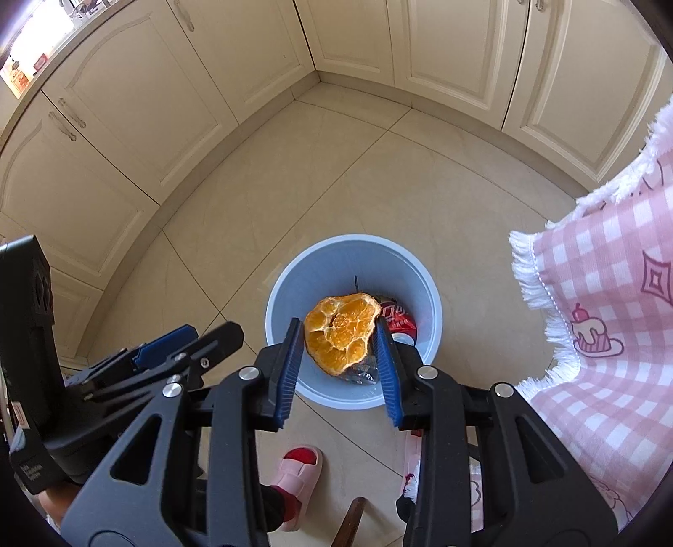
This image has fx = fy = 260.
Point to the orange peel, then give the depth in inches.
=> <341, 333>, 4.6 inches
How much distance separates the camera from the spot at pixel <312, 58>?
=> ~34.7 inches.
